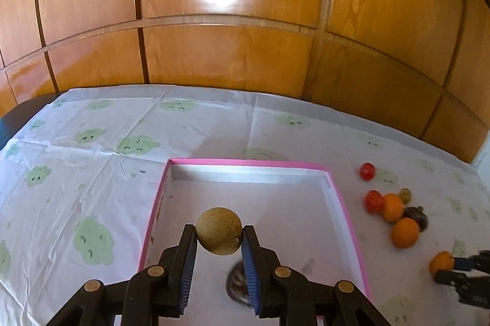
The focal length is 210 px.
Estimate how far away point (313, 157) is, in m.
0.283
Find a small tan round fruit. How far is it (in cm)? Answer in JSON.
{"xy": [218, 226], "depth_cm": 10.4}
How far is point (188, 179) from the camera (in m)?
0.241
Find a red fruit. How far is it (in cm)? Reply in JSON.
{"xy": [372, 200], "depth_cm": 21.0}
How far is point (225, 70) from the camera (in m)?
0.415
